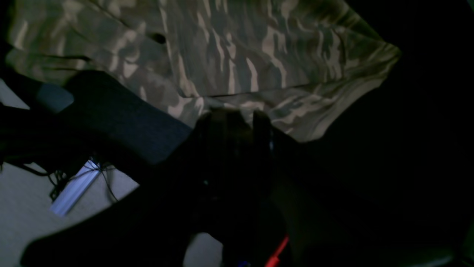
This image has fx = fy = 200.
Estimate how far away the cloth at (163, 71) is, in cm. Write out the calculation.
Actual size: about 49.6 cm
Edges: (16, 71), (390, 71)
Size in the image = 390 - 16 = 374 px
Depth = focal length * actual size / size in the image = 200 * 49.6 / 374 = 26.5 cm
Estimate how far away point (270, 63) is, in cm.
26.6
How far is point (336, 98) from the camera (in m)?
0.296
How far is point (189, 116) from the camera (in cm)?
25.3
